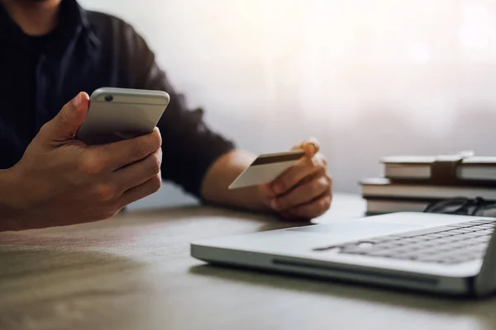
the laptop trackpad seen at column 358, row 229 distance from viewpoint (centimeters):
74.5
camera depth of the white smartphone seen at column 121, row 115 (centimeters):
76.1
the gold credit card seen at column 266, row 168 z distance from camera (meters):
0.924
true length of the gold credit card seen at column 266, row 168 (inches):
3.2
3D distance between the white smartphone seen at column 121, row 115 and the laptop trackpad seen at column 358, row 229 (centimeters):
21.0
